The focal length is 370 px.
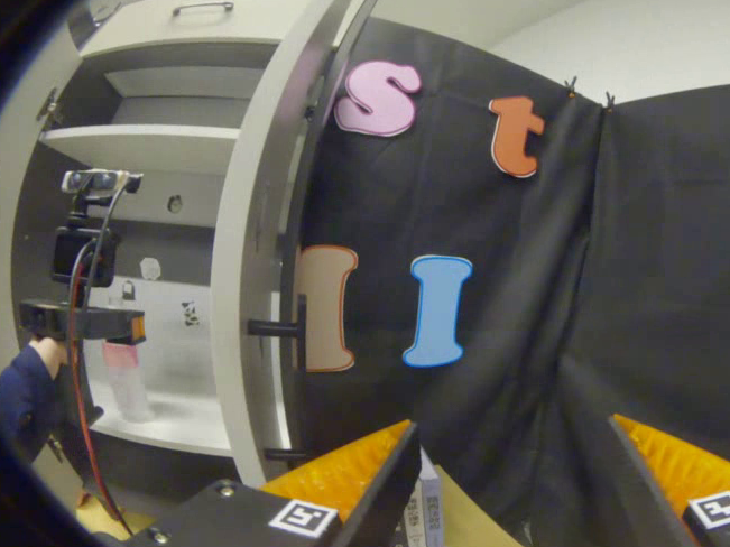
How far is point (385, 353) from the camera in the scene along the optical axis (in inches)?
32.62

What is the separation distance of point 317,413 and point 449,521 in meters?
0.418

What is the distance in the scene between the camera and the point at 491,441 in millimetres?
870

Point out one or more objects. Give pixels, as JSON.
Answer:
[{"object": "bottle", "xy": [127, 389]}]

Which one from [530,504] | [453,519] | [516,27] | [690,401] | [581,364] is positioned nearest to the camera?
[690,401]

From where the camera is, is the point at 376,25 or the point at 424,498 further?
the point at 376,25

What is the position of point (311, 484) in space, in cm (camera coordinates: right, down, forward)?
(-2.5, 7.6, 10.1)

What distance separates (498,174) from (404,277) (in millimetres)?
382

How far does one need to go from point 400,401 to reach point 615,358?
0.545m

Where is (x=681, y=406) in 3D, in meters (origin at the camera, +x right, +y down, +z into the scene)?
(0.627, 0.337, 0.489)

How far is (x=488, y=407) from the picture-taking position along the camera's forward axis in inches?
34.23

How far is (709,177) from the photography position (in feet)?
1.677

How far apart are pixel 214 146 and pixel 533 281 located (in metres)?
0.783

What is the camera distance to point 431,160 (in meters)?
0.814

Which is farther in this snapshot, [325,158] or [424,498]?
[325,158]

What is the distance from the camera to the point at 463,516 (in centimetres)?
65.1

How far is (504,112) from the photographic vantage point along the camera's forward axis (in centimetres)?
83.6

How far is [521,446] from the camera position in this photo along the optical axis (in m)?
0.892
